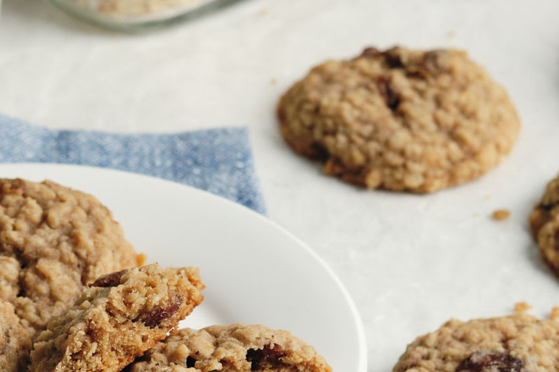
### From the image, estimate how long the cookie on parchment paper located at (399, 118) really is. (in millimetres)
76 millimeters.

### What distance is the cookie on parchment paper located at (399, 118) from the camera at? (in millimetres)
574 millimeters.

